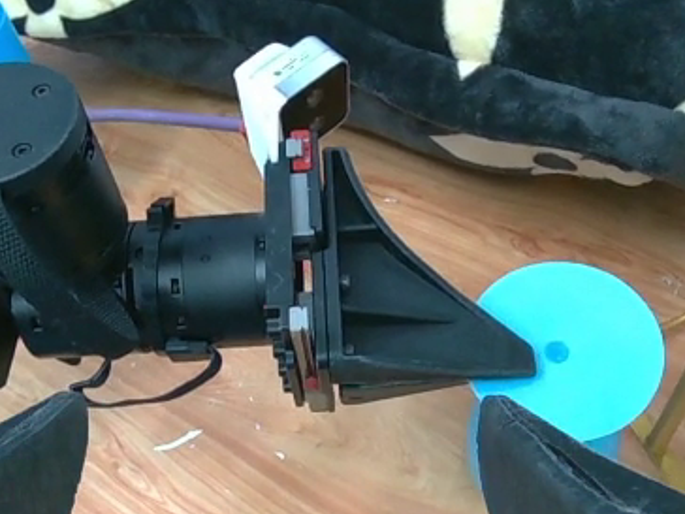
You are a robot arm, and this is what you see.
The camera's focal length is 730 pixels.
sensor-to-point at <458, 400> distance: 47.4 cm
distance from camera to the point at <2, 159>: 22.4 cm
deeper of the point at <138, 465> and the point at <0, 509>: the point at <138, 465>
the point at <134, 369>/the point at <554, 471> closer to camera: the point at <554, 471>
depth at the point at <379, 287>: 29.3 cm
real distance the point at <138, 465> to the point at <0, 509>: 39.4 cm
